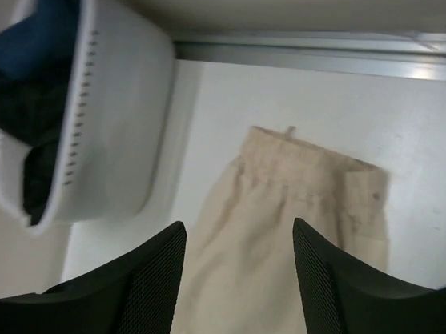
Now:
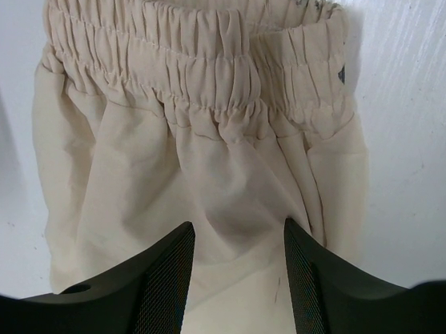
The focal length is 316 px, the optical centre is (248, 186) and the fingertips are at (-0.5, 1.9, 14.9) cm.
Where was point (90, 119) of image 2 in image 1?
[245, 190]
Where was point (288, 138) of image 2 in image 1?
[344, 222]
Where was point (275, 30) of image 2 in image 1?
[346, 171]
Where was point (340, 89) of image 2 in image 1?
[374, 203]
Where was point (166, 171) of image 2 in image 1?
[274, 219]
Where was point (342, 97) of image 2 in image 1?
[375, 207]
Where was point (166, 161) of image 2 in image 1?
[276, 215]
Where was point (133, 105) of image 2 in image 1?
[271, 185]
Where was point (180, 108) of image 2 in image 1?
[294, 188]
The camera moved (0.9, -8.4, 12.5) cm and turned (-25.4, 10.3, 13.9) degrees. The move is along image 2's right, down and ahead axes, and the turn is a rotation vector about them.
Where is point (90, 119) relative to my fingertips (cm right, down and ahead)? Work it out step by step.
In image 1: (245, 190)
Lens distortion: small
With the camera's turn undone = (245, 190) rotated by (25.4, -10.3, -13.9) degrees = (166, 49)
Parallax in x = 166 − 90 = 76 px
Pixels from centre = 166 − 248 = -82 px
Depth = (focal length × move right − pixels from centre × move ahead) / parallax = (316 × 0.9 − (-82) × 12.5) / 76 = (284.4 − (-1025)) / 76 = 1309.4 / 76 = 17.2 cm
Right of the camera ≈ -8.8 cm
Down from the camera ≈ -3.6 cm
From the fingertips = (right, down, depth) − fingertips = (-8.8, -3.6, 17.2) − (-0.5, 1.9, 14.9) = (-8.3, -5.5, 2.3) cm
Between the fingers? no
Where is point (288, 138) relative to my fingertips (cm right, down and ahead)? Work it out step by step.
In image 1: (344, 222)
Lens distortion: small
With the camera's turn undone = (344, 222) rotated by (25.4, -10.3, -13.9) degrees = (277, 62)
Parallax in y = 62 − 138 = -76 px
Pixels from centre = 62 − 186 = -124 px
Depth = (focal length × move down − pixels from centre × move ahead) / parallax = (316 × (-8.4) − (-124) × 12.5) / (-76) = (-2654.4 − (-1550)) / (-76) = -1104.4 / (-76) = 14.5 cm
Right of the camera = (x − centre x) × depth / focal length = (288 − 248) × 14.5 / 316 = 1.8 cm
Down from the camera = (y − centre y) × depth / focal length = (138 − 186) × 14.5 / 316 = -2.2 cm
From the fingertips = (right, down, depth) − fingertips = (1.8, -2.2, 14.5) − (-0.5, 1.9, 14.9) = (2.3, -4.1, -0.4) cm
Between the fingers? no
